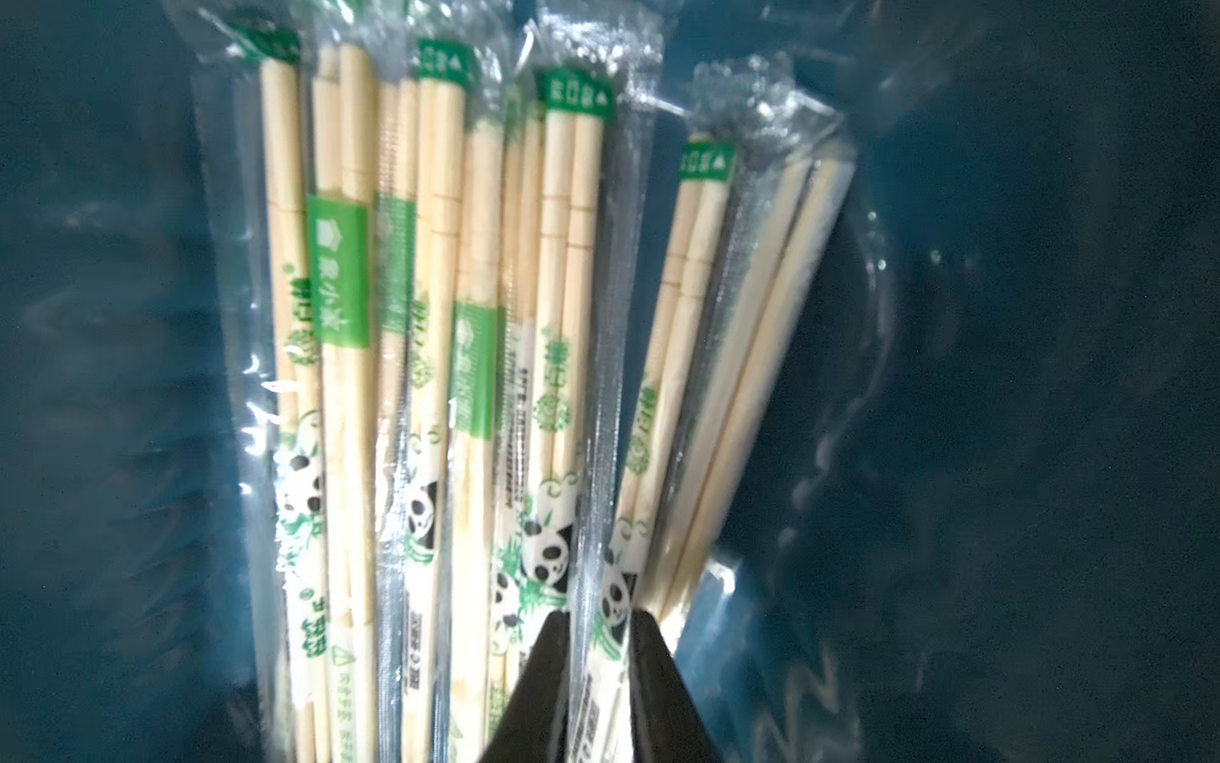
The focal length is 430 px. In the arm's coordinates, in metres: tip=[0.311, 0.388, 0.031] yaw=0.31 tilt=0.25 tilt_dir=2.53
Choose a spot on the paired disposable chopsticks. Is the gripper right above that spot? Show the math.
Paired disposable chopsticks: at (617, 573)
Where the gripper would land: (602, 615)
Gap right in the image ~ 0.003 m
Gap up in the image ~ 0.010 m
Image right, in the arm's axes = (cos(yaw), sin(yaw)) = (cos(0.31), sin(0.31)) = (0.952, 0.305)
Image up, in the arm's axes = (-sin(yaw), cos(yaw)) = (-0.305, 0.952)
Move = gap right * image right + gap up * image up = 0.003 * (0.952, 0.305) + 0.010 * (-0.305, 0.952) = (0.000, 0.010) m
New position = tip + move = (0.311, 0.388) + (0.000, 0.010) = (0.311, 0.398) m
Distance to move = sqrt(0.000**2 + 0.010**2) = 0.010 m
Lined up (within 0.02 m)? 0.010 < 0.02, so yes
